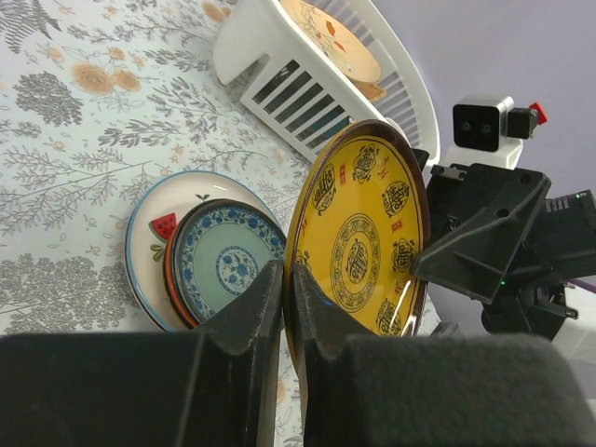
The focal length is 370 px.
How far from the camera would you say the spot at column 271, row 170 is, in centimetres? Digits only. 55.4
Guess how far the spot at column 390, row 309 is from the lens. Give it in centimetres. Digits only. 23.1
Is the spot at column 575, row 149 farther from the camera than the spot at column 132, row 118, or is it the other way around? spot at column 575, row 149
